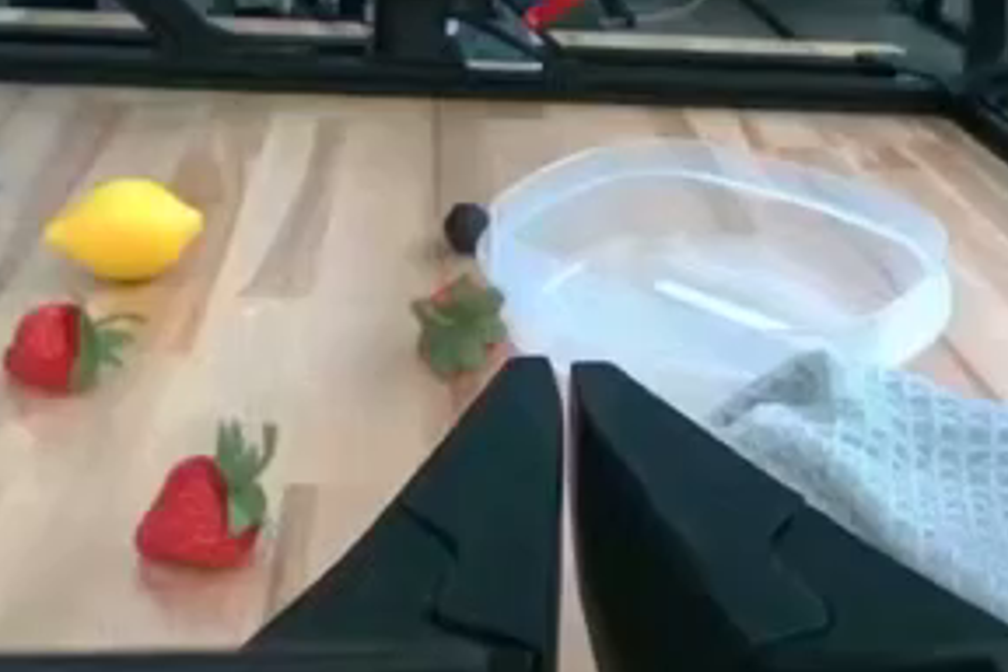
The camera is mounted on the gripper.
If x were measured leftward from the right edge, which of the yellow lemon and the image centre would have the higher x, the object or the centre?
the object
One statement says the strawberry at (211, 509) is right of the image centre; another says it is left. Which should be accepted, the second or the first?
the second
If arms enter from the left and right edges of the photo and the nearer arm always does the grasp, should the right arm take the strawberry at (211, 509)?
no
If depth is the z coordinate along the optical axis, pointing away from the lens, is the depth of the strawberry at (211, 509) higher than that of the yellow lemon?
no
